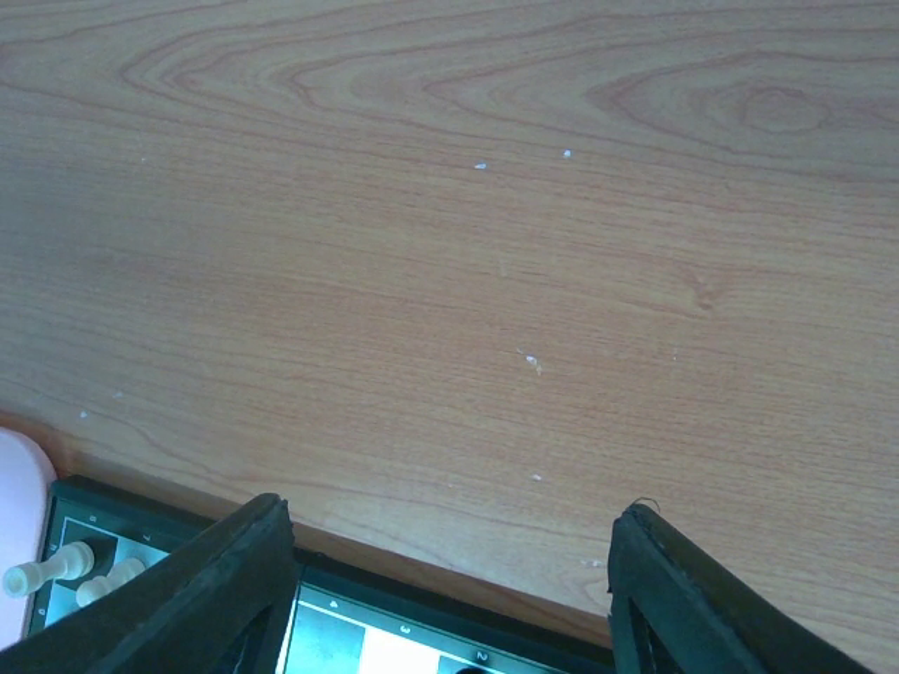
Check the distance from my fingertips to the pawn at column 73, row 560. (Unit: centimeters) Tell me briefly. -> Looks like 24.2 centimetres.
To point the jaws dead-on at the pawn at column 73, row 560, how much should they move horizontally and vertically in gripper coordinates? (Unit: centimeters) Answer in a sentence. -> Go 17.6 centimetres left and 12.9 centimetres down.
